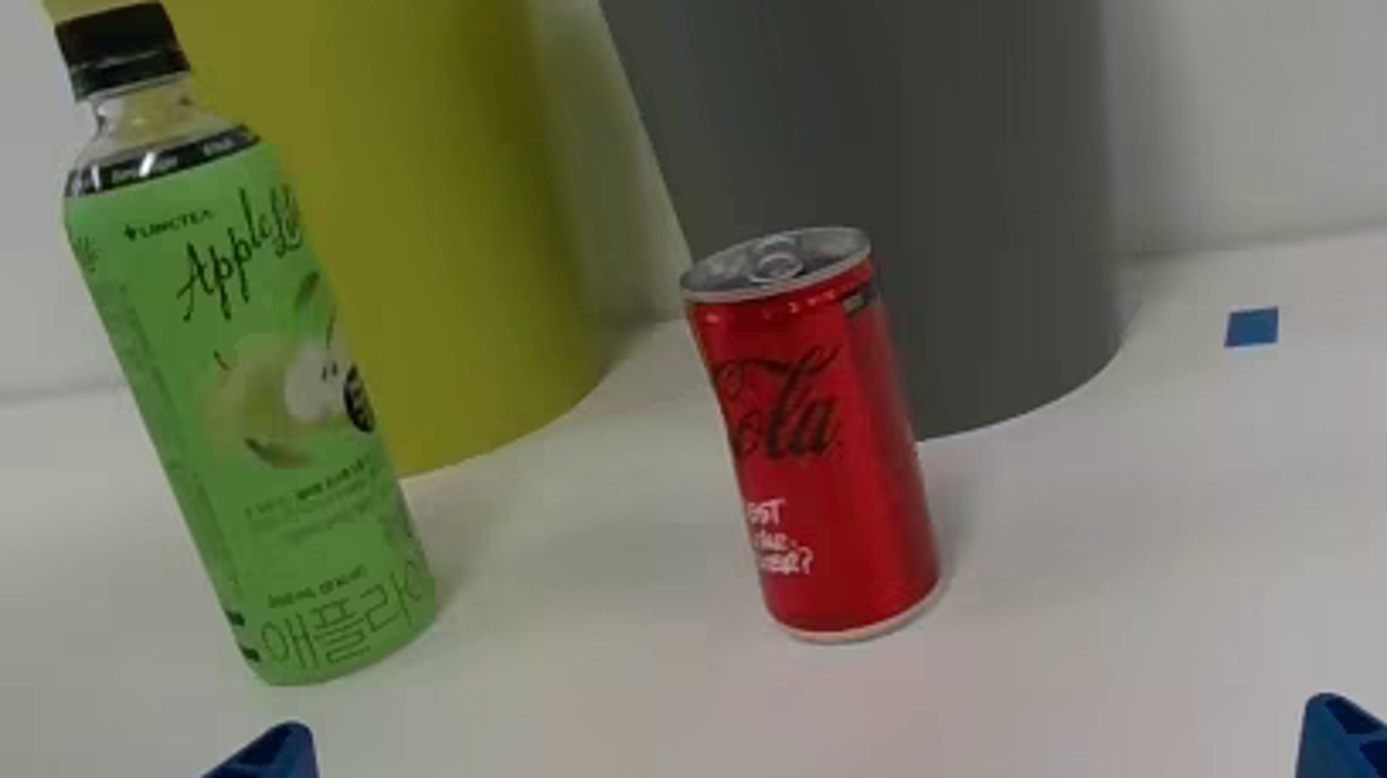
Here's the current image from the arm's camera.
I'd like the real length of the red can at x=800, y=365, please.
11.4 centimeters
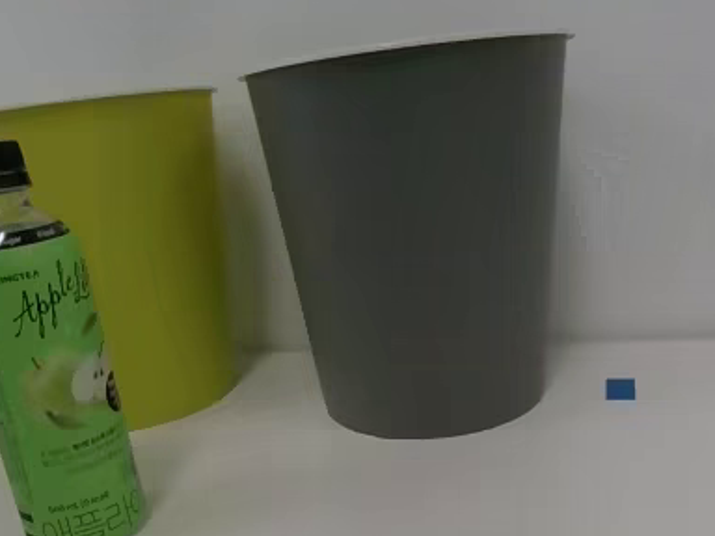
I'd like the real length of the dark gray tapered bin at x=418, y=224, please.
22.8 centimeters
